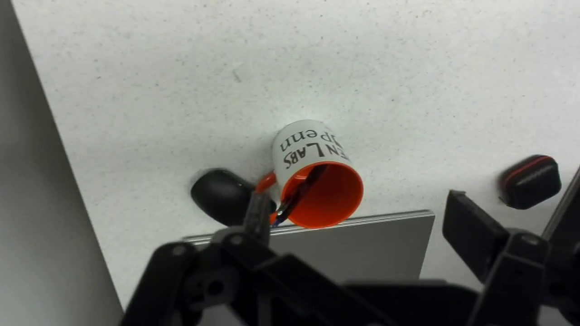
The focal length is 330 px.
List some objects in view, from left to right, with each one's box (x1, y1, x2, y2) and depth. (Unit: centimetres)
- silver laptop: [184, 210, 435, 326]; 49.7 cm
- black computer mouse: [191, 169, 255, 226]; 40.3 cm
- white and orange mug: [256, 120, 363, 229]; 33.9 cm
- black case: [501, 155, 561, 210]; 45.5 cm

